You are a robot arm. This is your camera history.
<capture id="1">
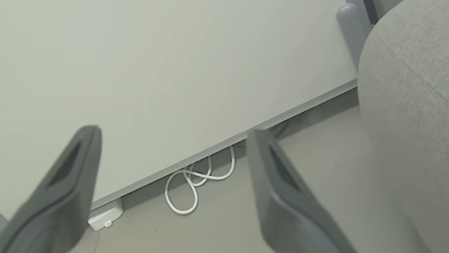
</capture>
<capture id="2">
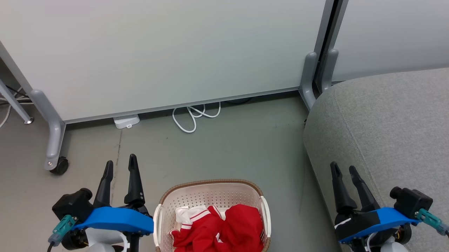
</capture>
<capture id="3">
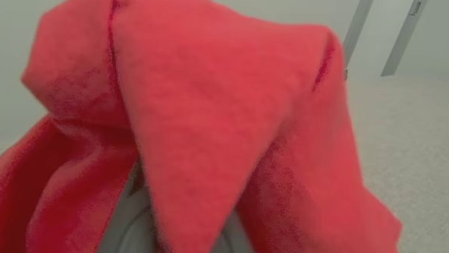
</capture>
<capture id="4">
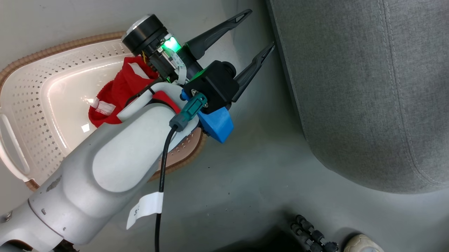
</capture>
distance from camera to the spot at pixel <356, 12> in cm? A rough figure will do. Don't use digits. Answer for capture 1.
Seventy-two centimetres.

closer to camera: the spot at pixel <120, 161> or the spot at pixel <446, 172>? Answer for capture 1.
The spot at pixel <446, 172>.

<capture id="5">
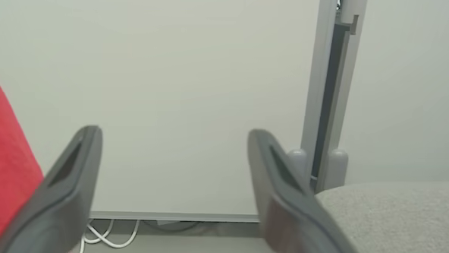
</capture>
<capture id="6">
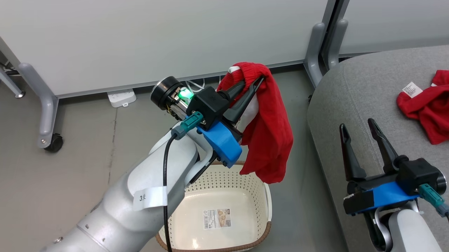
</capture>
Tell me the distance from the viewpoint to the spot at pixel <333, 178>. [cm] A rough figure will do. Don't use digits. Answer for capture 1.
Seventy-four centimetres.

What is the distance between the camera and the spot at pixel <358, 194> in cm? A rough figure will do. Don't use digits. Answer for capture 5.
Forty-five centimetres.

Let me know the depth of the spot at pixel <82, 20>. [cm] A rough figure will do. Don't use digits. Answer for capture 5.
Sixty-two centimetres.

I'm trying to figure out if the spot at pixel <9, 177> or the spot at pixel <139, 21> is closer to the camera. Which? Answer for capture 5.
The spot at pixel <9, 177>.

